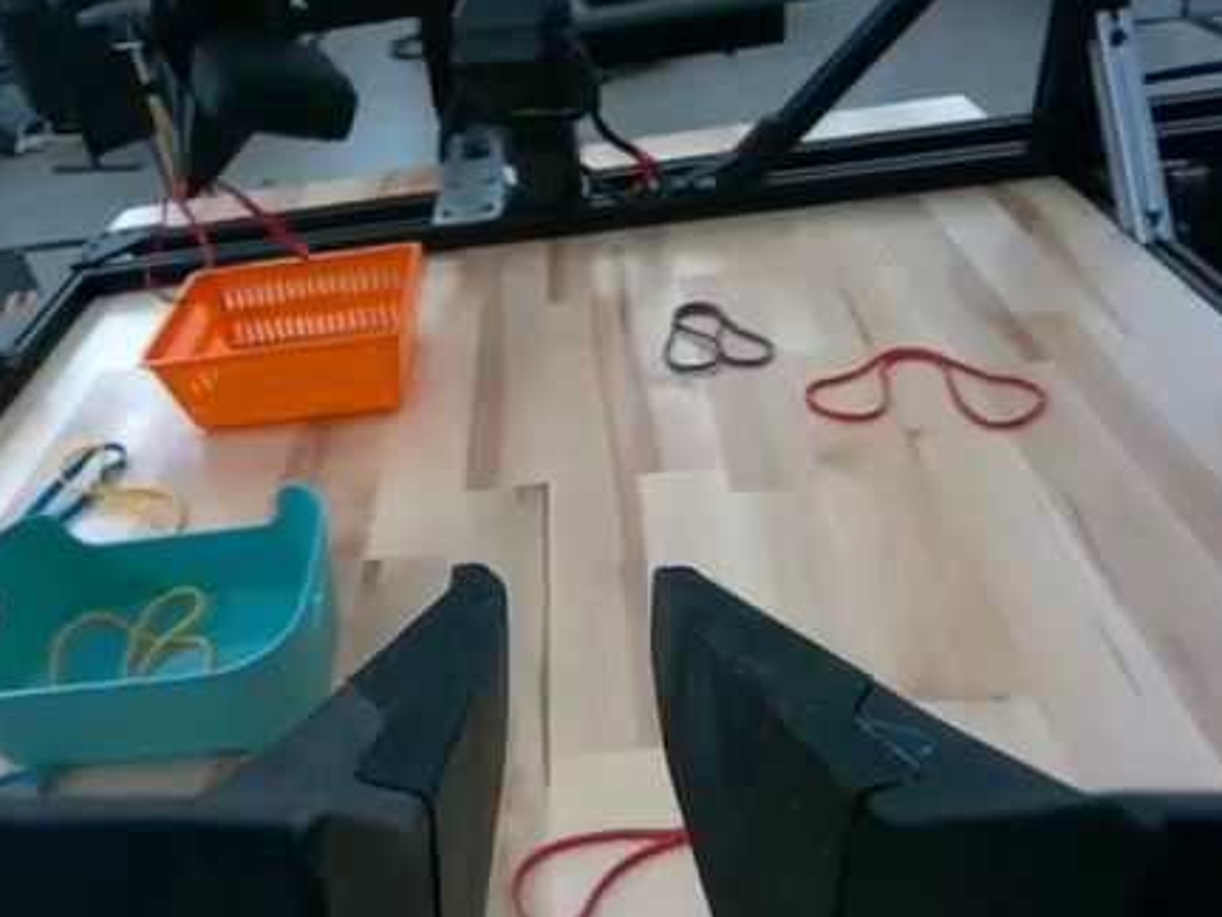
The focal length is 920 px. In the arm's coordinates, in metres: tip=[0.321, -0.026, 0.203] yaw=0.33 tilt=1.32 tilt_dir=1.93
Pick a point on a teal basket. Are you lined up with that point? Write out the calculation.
Teal basket: pixel (103, 717)
Going straight down, the gripper lands: below the image
Gap right in the image ≈ -0.175 m
Gap up in the image ≈ 0.134 m
Image right, in the arm's axes = (cos(yaw), sin(yaw)) = (cos(0.33), sin(0.33)) = (0.946, 0.324)
Image up, in the arm's axes = (-sin(yaw), cos(yaw)) = (-0.324, 0.946)
Move = gap right × image right + gap up × image up = -0.175 × (0.946, 0.324) + 0.134 × (-0.324, 0.946) = (-0.209, 0.070) m
Target = tip + move = (0.321, -0.026) + (-0.209, 0.070) = (0.112, 0.044) m
Length of the move = √((-0.209)² + 0.070²) = 0.220 m
Lined up (within 0.02 m)? 0.220 ≥ 0.02, so no
